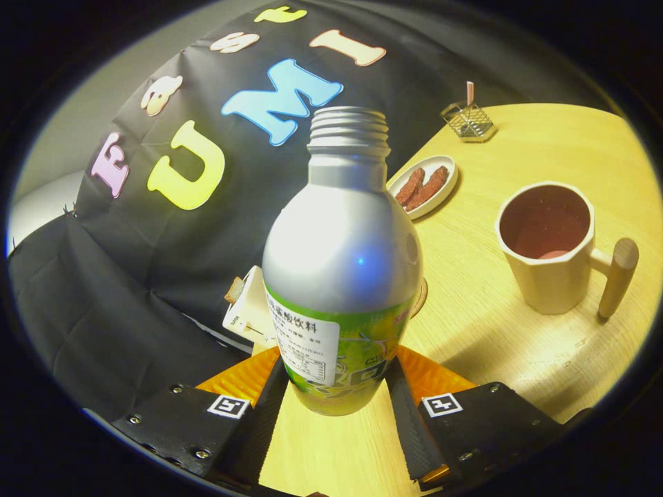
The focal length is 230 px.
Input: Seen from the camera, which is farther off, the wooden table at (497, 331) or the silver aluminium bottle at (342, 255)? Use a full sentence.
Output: In this photo, of the wooden table at (497, 331) and the silver aluminium bottle at (342, 255), the more distant one is the wooden table.
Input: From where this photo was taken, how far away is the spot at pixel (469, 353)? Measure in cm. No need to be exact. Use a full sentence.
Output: In this image, the depth of the spot at pixel (469, 353) is roughly 19 cm.
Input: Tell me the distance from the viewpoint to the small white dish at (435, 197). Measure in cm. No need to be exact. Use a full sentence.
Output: Along the camera's viewing axis, the small white dish at (435, 197) is 39 cm out.
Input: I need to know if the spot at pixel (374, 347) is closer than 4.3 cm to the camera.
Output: no
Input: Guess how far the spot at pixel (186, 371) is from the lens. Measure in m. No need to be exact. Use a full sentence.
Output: In camera coordinates, the spot at pixel (186, 371) has a depth of 0.59 m.
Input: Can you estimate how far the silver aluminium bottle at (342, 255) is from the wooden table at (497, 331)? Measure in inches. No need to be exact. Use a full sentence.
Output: Measured in 3D, the distance from the wooden table at (497, 331) to the silver aluminium bottle at (342, 255) is 9 in.
